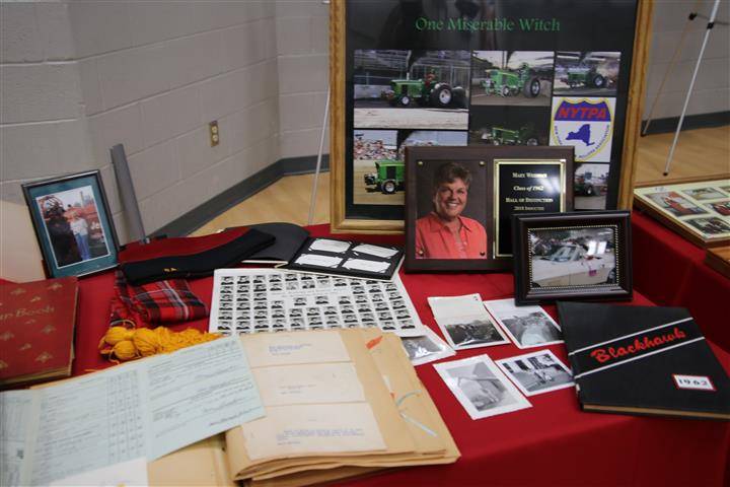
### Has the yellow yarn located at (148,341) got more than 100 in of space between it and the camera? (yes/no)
No.

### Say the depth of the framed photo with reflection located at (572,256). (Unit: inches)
Estimated at 80.4 in.

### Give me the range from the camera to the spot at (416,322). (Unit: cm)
Roughly 195.5 cm.

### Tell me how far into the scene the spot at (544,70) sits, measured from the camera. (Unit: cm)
About 216.0 cm.

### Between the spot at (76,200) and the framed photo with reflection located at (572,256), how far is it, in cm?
Just about 98.1 cm.

